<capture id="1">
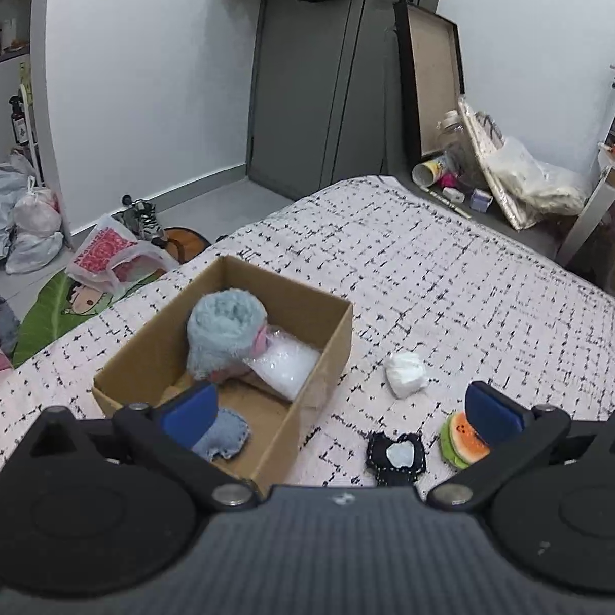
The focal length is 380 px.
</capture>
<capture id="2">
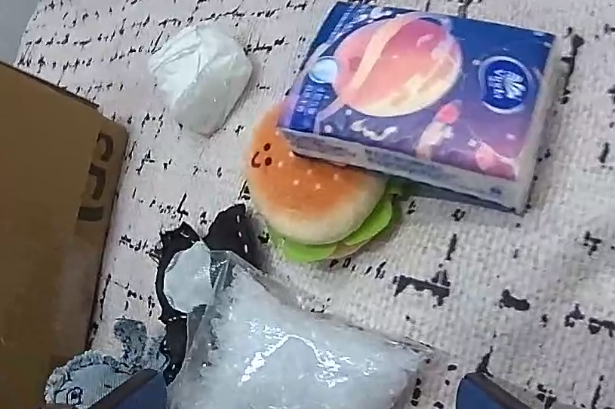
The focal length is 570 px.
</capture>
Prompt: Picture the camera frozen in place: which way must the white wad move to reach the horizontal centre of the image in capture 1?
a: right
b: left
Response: b

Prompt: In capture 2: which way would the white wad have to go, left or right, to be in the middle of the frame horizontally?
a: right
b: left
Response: a

